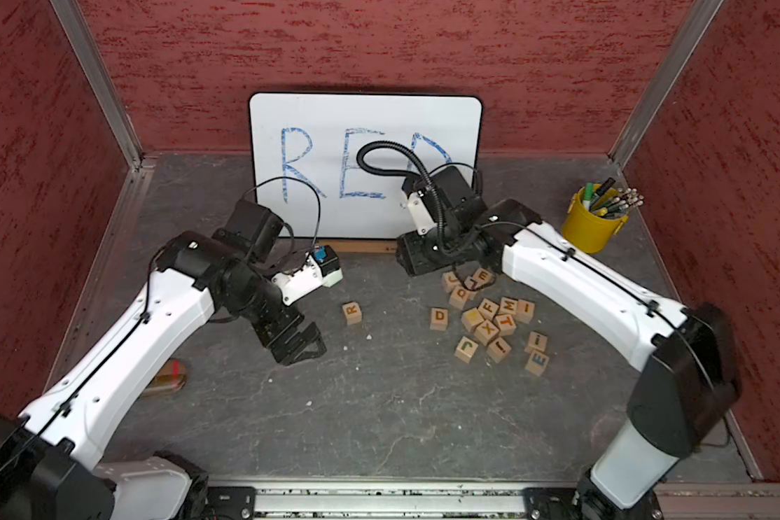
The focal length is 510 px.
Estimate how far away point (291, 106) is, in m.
0.90
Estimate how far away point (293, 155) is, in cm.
93.7
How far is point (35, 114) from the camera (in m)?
0.89
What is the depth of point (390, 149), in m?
0.64
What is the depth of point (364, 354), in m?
0.92
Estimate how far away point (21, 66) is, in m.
0.85
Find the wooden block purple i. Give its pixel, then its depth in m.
(499, 348), 0.901 m
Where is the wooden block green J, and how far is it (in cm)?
(466, 346), 90.1 cm
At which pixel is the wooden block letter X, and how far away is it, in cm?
(485, 332), 91.5 cm
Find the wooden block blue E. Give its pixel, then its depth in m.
(536, 362), 0.886 m
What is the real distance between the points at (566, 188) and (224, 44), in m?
0.82
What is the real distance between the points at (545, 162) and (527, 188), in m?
0.11
